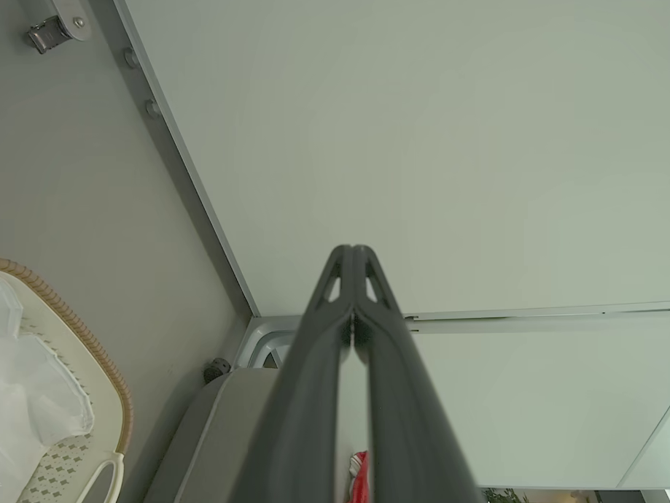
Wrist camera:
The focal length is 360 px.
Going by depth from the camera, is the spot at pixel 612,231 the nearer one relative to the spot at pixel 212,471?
Nope

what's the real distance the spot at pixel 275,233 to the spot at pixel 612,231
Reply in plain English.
A string stretched from the spot at pixel 275,233 to the spot at pixel 612,231 would measure 0.698 m.

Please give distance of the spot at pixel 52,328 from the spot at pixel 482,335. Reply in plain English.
A straight line from the spot at pixel 52,328 to the spot at pixel 482,335 would be 0.880 m long.

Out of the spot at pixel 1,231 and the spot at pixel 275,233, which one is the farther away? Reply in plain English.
Comparing the spot at pixel 275,233 and the spot at pixel 1,231, the more distant object is the spot at pixel 275,233.

